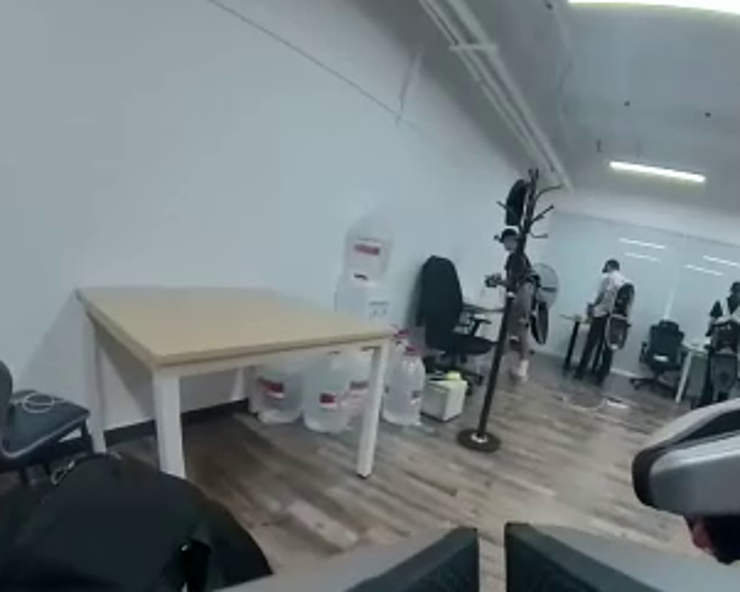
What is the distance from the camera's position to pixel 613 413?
2.860 meters

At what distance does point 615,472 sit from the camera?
1843 millimetres

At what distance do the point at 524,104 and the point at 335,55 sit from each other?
1.936 m

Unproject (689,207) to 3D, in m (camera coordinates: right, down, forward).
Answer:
(4.595, -1.477, 4.132)

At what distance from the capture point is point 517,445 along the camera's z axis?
2177mm

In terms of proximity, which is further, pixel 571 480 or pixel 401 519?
pixel 571 480

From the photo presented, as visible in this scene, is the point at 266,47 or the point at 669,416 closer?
the point at 266,47

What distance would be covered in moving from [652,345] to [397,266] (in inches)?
148.49

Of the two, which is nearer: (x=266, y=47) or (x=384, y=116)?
(x=266, y=47)

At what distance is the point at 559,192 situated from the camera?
5364mm

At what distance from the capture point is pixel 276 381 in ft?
7.234

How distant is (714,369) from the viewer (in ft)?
8.772

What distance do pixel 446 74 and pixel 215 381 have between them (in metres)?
3.143

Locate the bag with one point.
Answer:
(62, 571)

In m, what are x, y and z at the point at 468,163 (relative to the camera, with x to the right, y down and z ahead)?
(1.003, -1.460, 3.842)

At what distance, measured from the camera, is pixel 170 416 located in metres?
0.970

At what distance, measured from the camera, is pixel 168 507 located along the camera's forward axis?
38.6cm

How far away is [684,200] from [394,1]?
4.834 metres
